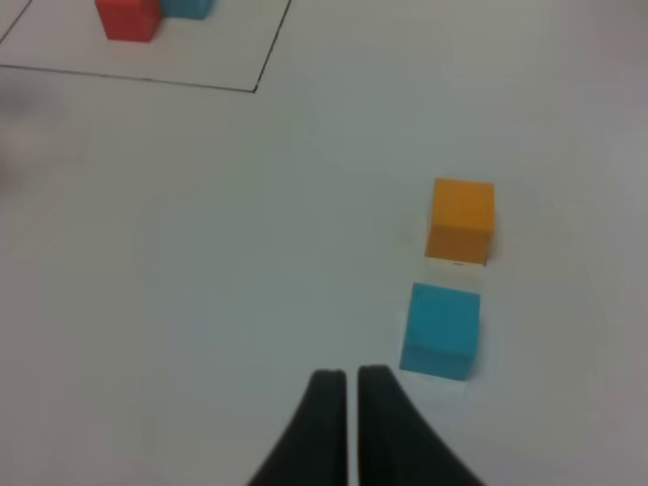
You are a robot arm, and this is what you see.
nearest pick (the spot at pixel x=525, y=234, the spot at pixel x=389, y=411): spot at pixel x=389, y=411
the spot at pixel x=389, y=231 distance from viewpoint (inches): 17.2
the spot at pixel x=628, y=467 z distance from camera (inches): 13.4
the spot at pixel x=131, y=434 depth (from camera) (inches): 13.9
which farther the spot at pixel x=18, y=427 or the spot at pixel x=512, y=116: spot at pixel x=512, y=116
the spot at pixel x=389, y=231 distance from the spot at pixel x=512, y=116 (inches): 6.2
